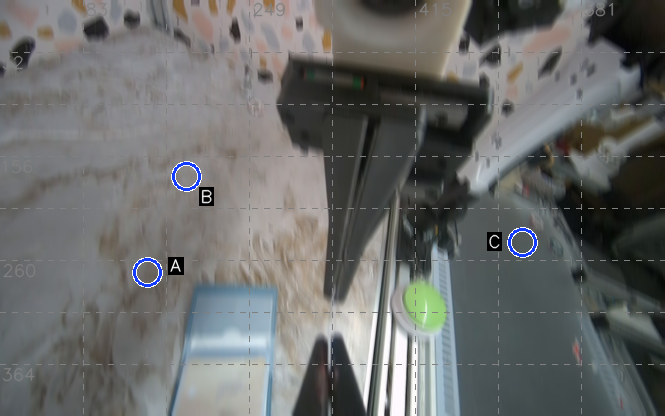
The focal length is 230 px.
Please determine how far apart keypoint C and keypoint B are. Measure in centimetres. 80.0 cm
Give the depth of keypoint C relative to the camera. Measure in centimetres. 62.3 cm
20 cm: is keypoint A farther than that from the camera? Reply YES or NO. YES
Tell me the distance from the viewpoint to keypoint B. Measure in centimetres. 39.0 cm
